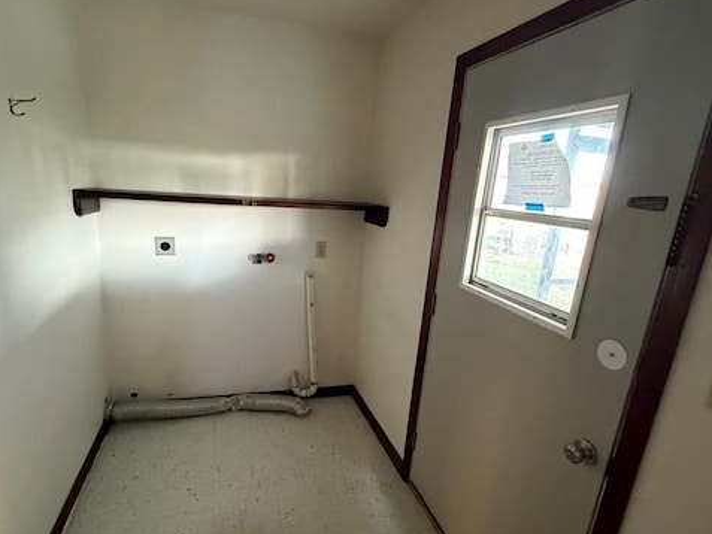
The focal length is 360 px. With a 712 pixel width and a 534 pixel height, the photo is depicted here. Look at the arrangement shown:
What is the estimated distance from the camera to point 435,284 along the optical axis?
1688mm

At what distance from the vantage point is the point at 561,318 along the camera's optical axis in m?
1.12

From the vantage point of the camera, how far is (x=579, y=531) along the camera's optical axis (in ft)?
3.44

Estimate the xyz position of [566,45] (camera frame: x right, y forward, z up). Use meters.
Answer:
(0.60, 1.11, 0.64)

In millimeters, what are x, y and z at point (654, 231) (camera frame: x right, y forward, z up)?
(680, 885, 78)

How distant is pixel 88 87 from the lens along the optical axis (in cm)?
180

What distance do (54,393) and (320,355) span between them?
1.57 meters

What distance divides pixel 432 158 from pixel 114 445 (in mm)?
2369

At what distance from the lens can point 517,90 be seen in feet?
4.18

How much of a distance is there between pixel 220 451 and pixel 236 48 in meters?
2.33

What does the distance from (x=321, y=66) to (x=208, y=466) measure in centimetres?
241

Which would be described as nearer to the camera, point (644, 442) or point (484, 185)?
point (644, 442)

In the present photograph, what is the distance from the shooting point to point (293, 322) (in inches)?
97.5

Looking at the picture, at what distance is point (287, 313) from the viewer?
2.45 m

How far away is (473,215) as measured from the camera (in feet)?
4.80

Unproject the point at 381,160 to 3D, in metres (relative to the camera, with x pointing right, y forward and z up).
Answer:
(0.14, 2.26, 0.66)

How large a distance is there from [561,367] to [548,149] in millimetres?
671

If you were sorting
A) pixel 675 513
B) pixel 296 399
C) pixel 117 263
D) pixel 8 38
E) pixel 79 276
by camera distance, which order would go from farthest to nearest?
pixel 296 399 > pixel 117 263 > pixel 79 276 > pixel 8 38 > pixel 675 513

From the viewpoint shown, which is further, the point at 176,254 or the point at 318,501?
the point at 176,254

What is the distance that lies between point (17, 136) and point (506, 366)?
1871 millimetres

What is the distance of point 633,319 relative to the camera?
925mm

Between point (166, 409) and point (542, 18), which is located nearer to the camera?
point (542, 18)

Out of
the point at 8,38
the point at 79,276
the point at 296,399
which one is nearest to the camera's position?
the point at 8,38
